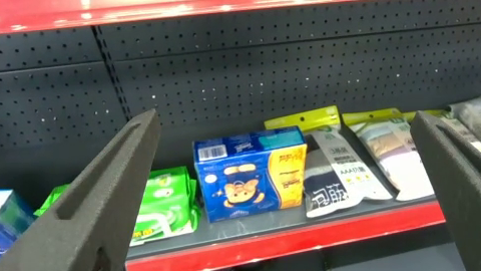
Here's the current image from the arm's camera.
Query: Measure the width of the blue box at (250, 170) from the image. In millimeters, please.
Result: I'd say 156mm.
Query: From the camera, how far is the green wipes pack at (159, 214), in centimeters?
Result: It's roughly 46.3cm from the lens.
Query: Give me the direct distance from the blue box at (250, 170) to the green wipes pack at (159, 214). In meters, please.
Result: Around 0.142m.
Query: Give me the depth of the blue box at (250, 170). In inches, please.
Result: The blue box at (250, 170) sits about 18.7in away.
